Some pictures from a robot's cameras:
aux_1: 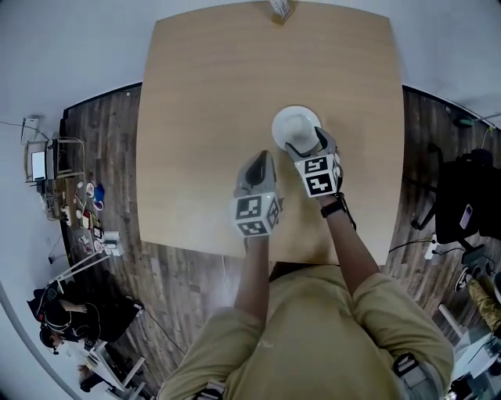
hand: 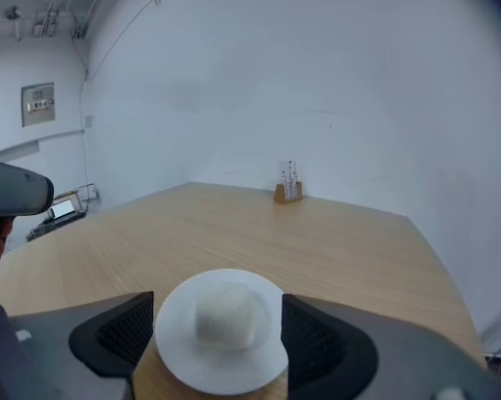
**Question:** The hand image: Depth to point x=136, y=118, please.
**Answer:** Approximately 83.9 centimeters.

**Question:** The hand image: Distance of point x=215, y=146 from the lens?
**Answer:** Around 66.6 centimeters.

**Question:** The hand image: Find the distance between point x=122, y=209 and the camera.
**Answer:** Somewhere near 43.1 centimeters.

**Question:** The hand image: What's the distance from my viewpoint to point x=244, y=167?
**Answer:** Around 63.7 centimeters.

